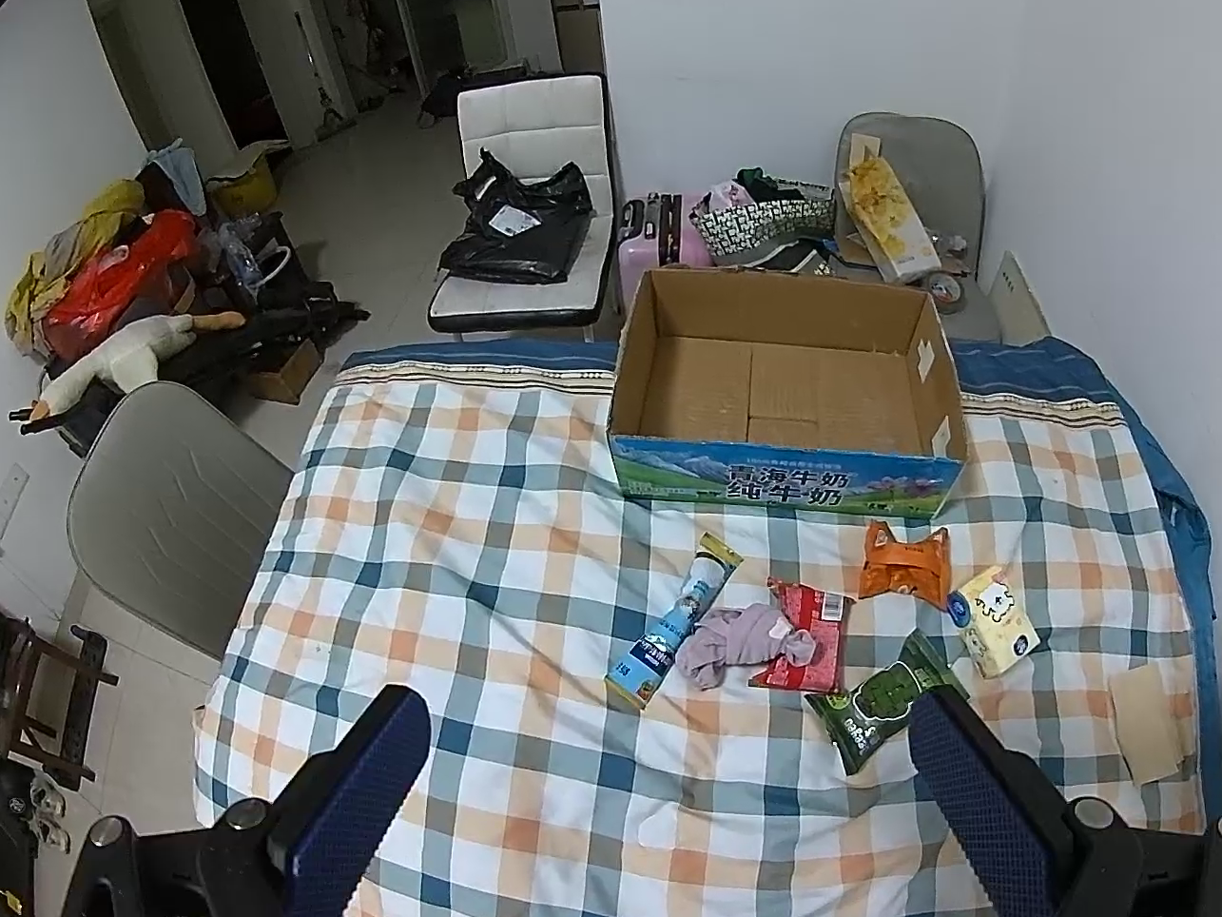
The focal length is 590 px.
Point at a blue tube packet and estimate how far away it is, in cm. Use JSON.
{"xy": [677, 622], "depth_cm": 53.2}
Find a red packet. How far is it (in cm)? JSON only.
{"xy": [827, 633], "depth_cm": 50.6}
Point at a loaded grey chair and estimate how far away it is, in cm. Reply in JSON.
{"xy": [910, 194], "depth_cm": 120.2}
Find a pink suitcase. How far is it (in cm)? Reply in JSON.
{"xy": [653, 227], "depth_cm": 127.3}
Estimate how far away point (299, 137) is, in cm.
341.4
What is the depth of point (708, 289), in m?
0.653
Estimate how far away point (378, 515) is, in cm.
61.3
